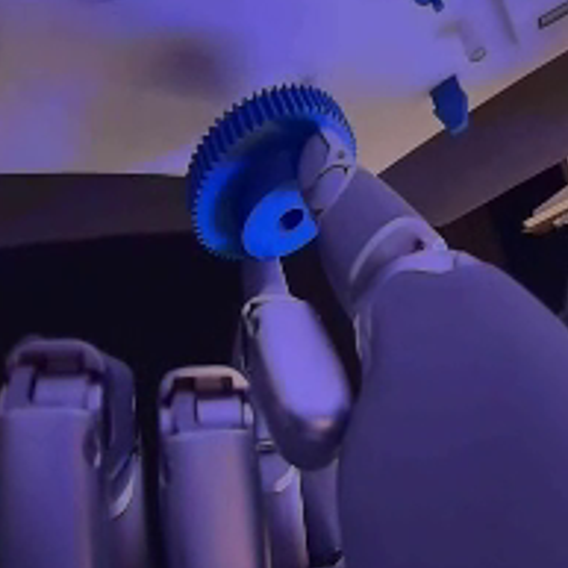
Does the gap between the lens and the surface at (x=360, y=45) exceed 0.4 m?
Nope
